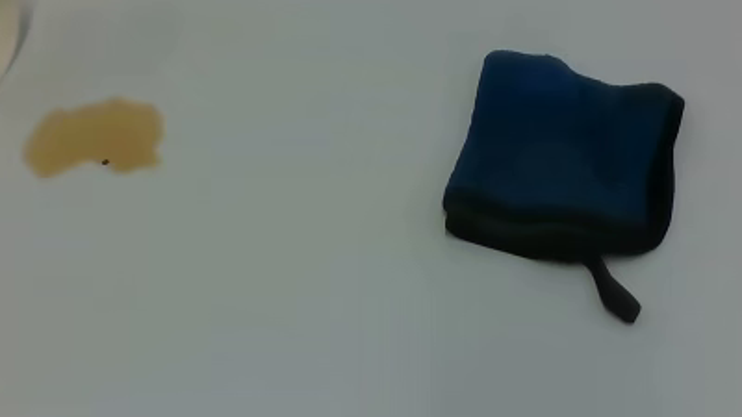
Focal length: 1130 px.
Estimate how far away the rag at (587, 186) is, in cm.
53.6
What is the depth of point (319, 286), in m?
0.54
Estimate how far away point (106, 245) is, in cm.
56.1
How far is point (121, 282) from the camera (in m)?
0.55
